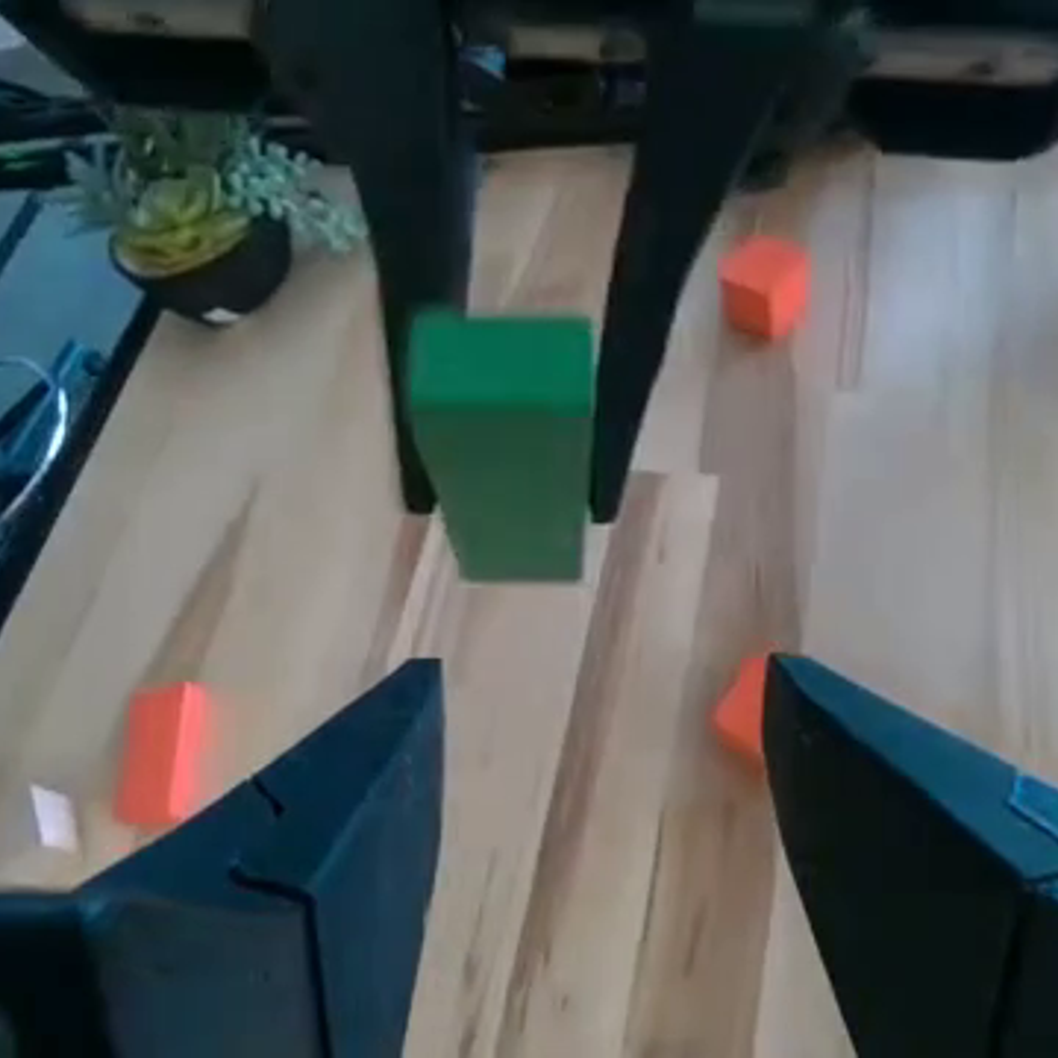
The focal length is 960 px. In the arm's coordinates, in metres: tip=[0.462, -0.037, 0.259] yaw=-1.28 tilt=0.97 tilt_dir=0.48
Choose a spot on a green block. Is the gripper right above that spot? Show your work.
Green block: at (501, 377)
Spot straight below the gripper: (759, 1000)
Gap right in the image ≈ -0.009 m
Gap up in the image ≈ 0.038 m
Image right, in the arm's axes = (cos(yaw), sin(yaw)) = (cos(-1.28), sin(-1.28)) = (0.287, -0.958)
Image up, in the arm's axes = (-sin(yaw), cos(yaw)) = (0.958, 0.287)
Move = gap right × image right + gap up × image up = -0.009 × (0.287, -0.958) + 0.038 × (0.958, 0.287) = (0.034, 0.020) m
Target = tip + move = (0.462, -0.037) + (0.034, 0.020) = (0.496, -0.017) m
Distance to move = √(0.034² + 0.020²) = 0.039 m
Lined up (within 0.02 m)? 0.039 ≥ 0.02, so no
